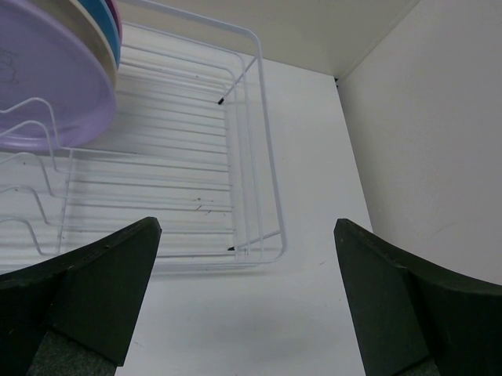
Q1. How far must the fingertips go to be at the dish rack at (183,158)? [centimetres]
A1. 29.9

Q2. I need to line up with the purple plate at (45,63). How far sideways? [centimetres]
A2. left by 17.9

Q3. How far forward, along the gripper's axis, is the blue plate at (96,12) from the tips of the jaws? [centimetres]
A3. 21.1

